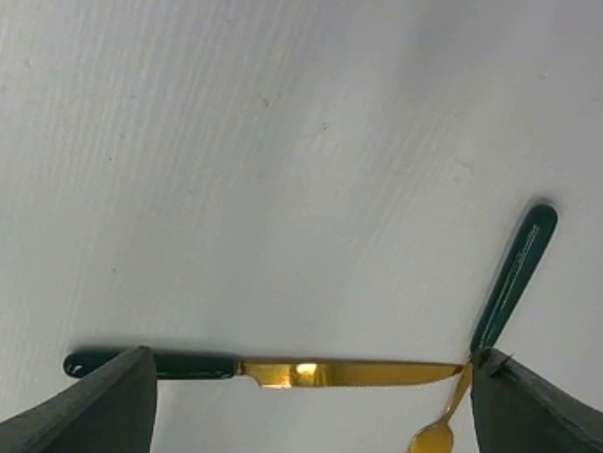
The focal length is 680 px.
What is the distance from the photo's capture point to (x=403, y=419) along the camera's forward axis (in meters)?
0.36

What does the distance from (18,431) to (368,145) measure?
212 mm

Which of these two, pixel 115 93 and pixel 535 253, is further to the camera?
pixel 535 253

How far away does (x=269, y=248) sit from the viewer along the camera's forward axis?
0.31 metres

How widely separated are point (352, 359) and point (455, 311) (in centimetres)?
5.7

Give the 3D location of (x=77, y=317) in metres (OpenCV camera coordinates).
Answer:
(-0.105, 0.043, 0.320)

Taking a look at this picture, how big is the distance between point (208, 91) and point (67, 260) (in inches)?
3.98

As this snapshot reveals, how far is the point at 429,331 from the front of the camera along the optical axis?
0.33 meters

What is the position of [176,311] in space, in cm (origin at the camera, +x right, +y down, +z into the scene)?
(-5.8, 4.0, 32.0)

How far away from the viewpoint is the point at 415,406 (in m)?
0.35

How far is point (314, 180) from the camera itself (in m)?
0.29

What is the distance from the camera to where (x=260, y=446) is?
36.1cm

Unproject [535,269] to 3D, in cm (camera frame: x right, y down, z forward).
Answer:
(11.0, 2.0, 31.6)

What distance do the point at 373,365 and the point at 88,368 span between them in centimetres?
14.0

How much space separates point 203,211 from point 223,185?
15 mm

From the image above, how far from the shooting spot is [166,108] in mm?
277

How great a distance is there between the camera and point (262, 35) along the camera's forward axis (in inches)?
10.45

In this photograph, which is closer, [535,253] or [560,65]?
[560,65]

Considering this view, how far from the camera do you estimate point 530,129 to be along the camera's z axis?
28.6 cm

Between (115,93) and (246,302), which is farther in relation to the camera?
(246,302)

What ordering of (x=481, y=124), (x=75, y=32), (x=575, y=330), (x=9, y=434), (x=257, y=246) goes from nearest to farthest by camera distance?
(x=9, y=434) → (x=75, y=32) → (x=481, y=124) → (x=257, y=246) → (x=575, y=330)

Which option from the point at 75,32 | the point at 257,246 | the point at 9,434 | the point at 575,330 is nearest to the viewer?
the point at 9,434

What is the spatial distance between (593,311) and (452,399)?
8.4cm
